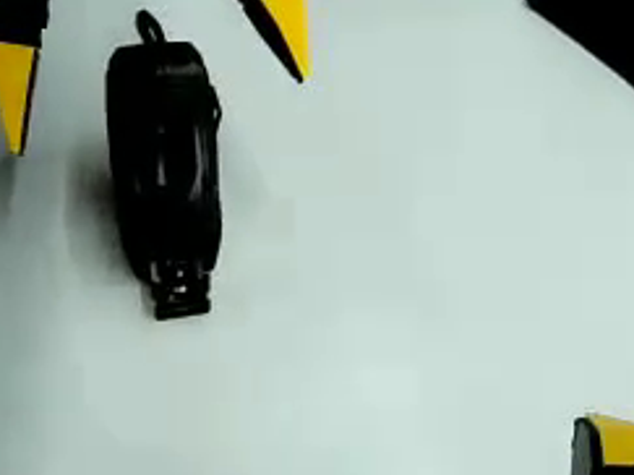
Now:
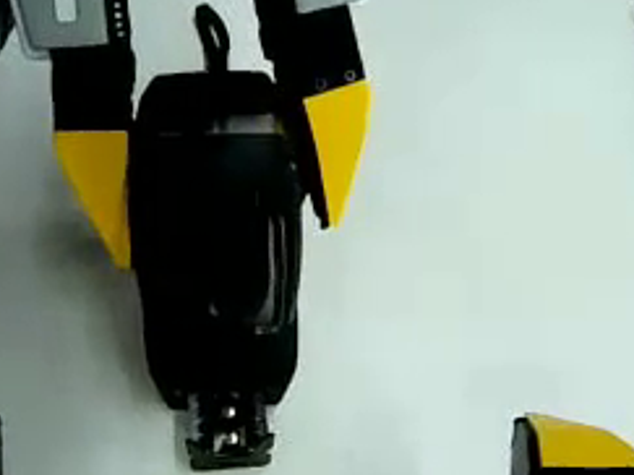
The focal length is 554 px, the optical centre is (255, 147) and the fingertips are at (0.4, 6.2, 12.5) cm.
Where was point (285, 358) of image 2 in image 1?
[217, 229]
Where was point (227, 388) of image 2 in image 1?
[175, 257]
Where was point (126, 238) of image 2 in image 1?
[107, 150]
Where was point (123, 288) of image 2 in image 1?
[108, 211]
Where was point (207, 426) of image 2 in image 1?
[164, 283]
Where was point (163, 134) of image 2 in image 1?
[125, 77]
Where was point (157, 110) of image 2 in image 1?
[120, 65]
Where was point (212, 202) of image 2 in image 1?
[158, 111]
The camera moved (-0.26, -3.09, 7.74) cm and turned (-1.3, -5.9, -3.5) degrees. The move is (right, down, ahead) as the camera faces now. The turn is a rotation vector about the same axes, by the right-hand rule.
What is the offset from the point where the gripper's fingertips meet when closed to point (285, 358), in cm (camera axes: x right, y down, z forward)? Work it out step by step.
In image 1: (217, 229)
Lens distortion: small
Corrected for the turn = (217, 229) rotated by (1.3, 5.9, 3.5) degrees = (270, 215)
Parallax in y = 215 - 358 = -143 px
Pixels from centre = 215 - 147 = 68 px
Depth = (focal length * move down - pixels from centre * move ahead) / parallax = (554 * (-3.09) - 68 * 7.74) / (-143) = (-1711.86 - 526.32) / (-143) = -2238.18 / (-143) = 15.7 cm
Right of the camera ~ 0.9 cm
Down from the camera ~ 6.3 cm
Offset = (right, down, depth) - fingertips = (0.9, 6.3, 15.7) - (0.4, 6.2, 12.5) = (0.5, 0.1, 3.2) cm
Would closing now pinch that exact spot? no
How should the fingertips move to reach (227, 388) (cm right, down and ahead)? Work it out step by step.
In image 1: (175, 257)
Lens distortion: too large to triangulate
Depth ~ 15.1 cm
Right of the camera ~ -0.8 cm
Down from the camera ~ 7.1 cm
Offset = (right, down, depth) - fingertips = (-0.8, 7.1, 15.1) - (0.4, 6.2, 12.5) = (-1.2, 0.9, 2.6) cm
Would closing now pinch that exact spot? no
